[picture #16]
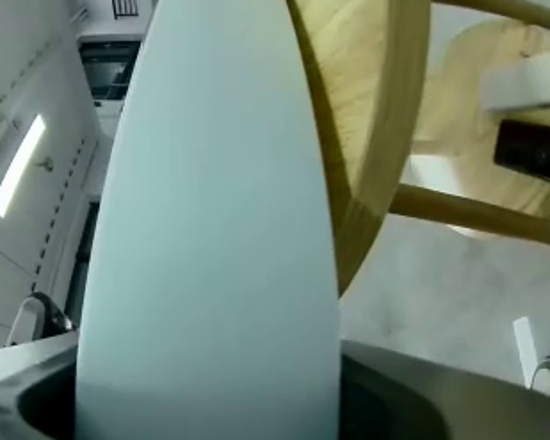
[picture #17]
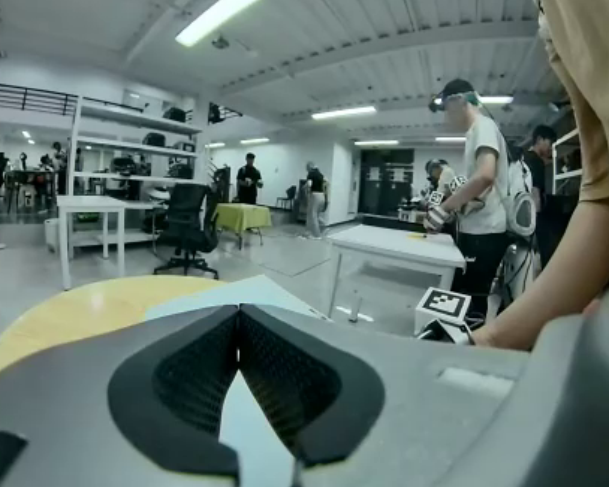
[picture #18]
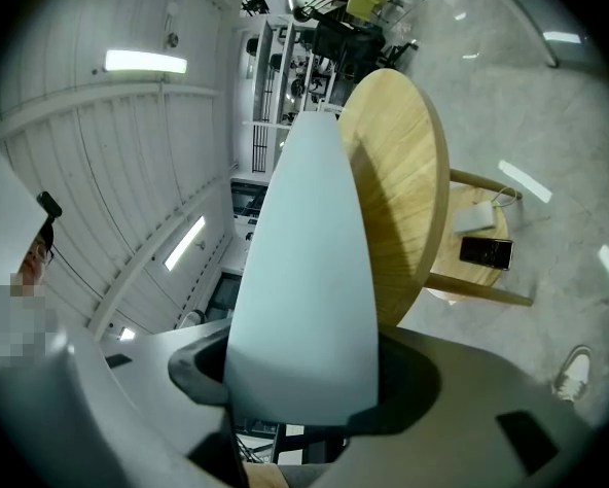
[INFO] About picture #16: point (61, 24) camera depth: 2.25 m
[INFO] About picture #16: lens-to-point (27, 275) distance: 2.31 m
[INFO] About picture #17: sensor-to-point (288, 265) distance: 3.32 m
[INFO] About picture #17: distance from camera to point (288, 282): 2.75 m
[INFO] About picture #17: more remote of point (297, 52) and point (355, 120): point (355, 120)
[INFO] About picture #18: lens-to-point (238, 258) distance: 4.56 m
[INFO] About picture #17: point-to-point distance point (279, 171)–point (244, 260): 3.60 m
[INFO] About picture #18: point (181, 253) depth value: 2.31 m
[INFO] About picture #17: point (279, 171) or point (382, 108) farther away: point (279, 171)
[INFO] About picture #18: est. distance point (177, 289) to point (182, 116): 3.42 m
